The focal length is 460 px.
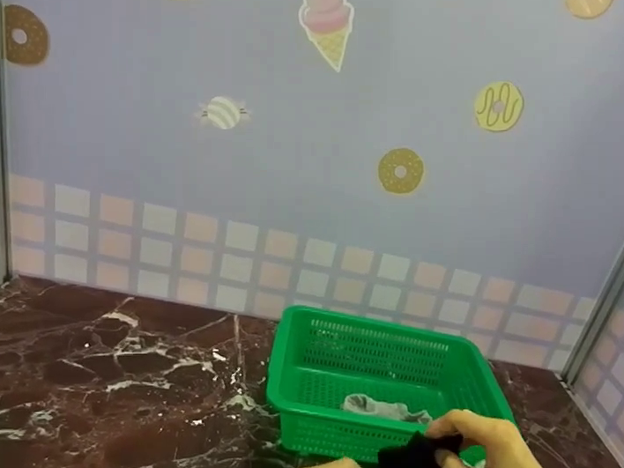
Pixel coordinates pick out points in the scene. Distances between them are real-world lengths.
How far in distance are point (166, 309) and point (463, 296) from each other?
1.975 feet

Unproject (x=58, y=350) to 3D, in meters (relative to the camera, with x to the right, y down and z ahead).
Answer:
(-0.383, 0.179, 0.740)

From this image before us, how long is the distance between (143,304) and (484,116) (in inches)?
28.79

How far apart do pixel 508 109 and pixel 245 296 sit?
2.060 feet

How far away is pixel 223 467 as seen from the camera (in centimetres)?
58.5

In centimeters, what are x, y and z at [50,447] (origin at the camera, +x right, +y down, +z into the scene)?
(-31.4, 25.8, 57.8)

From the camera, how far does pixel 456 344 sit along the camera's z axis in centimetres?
79.5

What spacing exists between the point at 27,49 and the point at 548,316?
1097 millimetres

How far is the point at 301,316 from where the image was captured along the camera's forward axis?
78.0cm

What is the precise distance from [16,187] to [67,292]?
0.21 m

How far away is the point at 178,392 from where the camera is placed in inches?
27.56

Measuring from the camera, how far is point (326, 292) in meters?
0.96

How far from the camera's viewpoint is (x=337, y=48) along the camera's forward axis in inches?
32.17

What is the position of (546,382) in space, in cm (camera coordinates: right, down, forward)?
(50.0, 31.5, 91.9)

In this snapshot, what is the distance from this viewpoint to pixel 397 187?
34.80 inches

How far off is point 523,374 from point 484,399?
12.27 inches

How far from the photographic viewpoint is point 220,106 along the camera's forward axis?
2.808 ft

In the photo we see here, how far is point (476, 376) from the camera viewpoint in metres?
0.72
